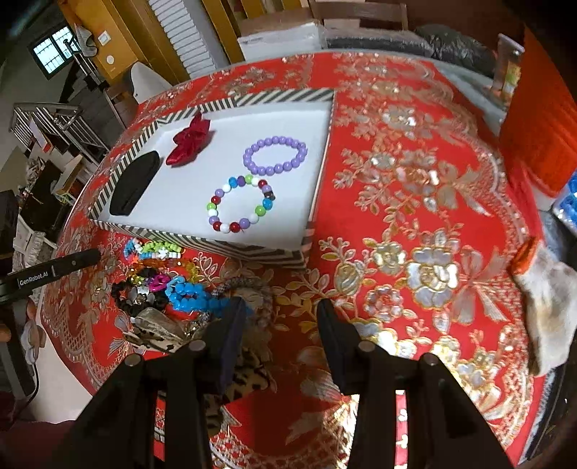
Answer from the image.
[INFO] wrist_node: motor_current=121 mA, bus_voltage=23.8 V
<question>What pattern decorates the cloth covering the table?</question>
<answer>A floral pattern</answer>
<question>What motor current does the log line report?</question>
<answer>The log line reports a motor current of 121 mA.</answer>
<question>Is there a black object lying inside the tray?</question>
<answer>Yes, there is.</answer>
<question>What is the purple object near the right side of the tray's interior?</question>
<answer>It is a beaded bracelet.</answer>
<question>how far the spot at (316,282) from the black cloth pouch located at (133,182)
Measure in millimetres.</question>
<answer>around 281 mm</answer>
